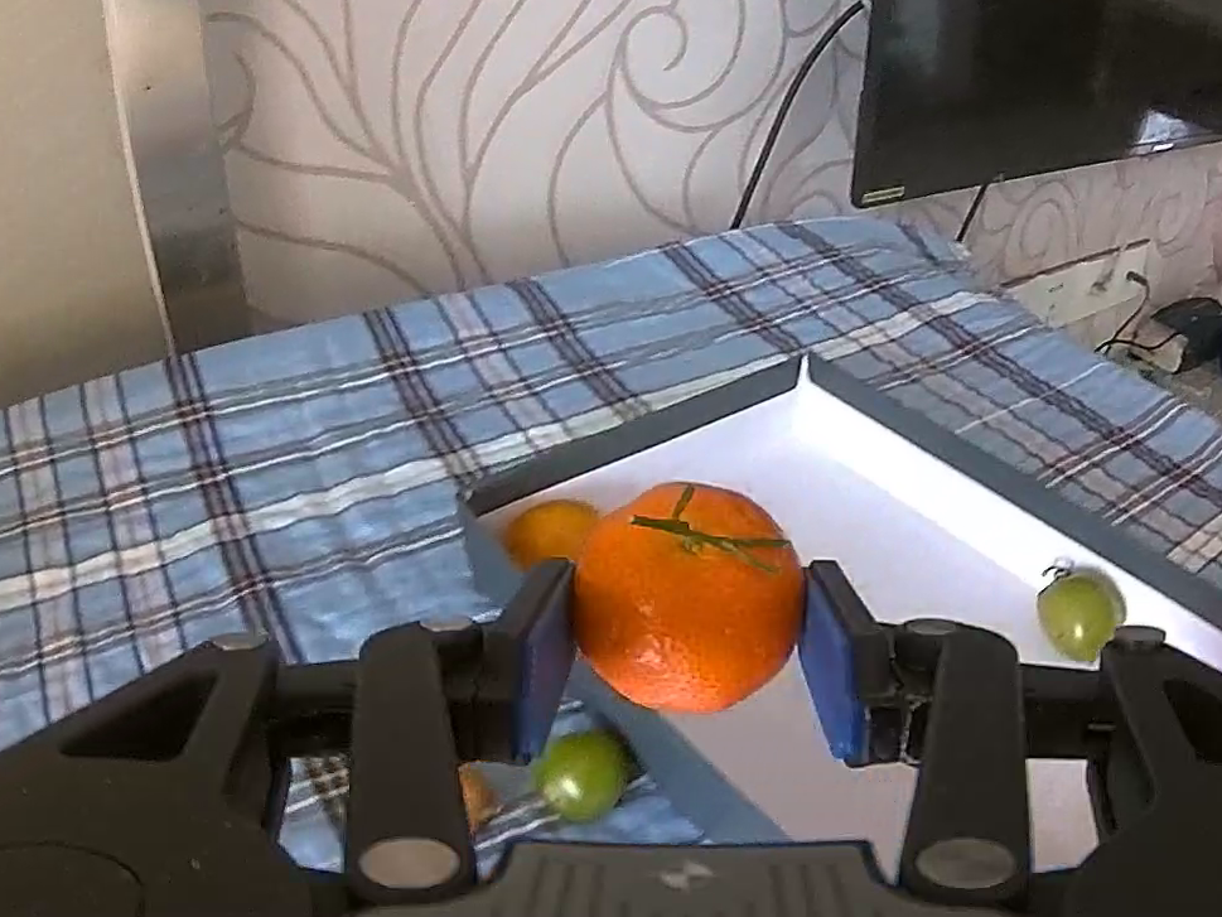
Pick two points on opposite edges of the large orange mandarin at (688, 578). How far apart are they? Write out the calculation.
True span: about 3.5 cm
Endpoints: (688, 483), (688, 712)
Apparent span = 712 - 483 = 229 px
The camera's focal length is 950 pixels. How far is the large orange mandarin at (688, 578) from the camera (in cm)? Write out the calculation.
Distance = focal length * true span / apparent span = 950 * 3.5 / 229 = 14.5 cm
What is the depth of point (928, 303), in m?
0.55
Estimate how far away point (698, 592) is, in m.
0.13
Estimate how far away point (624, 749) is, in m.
0.27
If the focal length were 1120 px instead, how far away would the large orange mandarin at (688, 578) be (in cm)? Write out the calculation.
Distance = focal length * true span / apparent span = 1120 * 3.5 / 229 = 17.1 cm
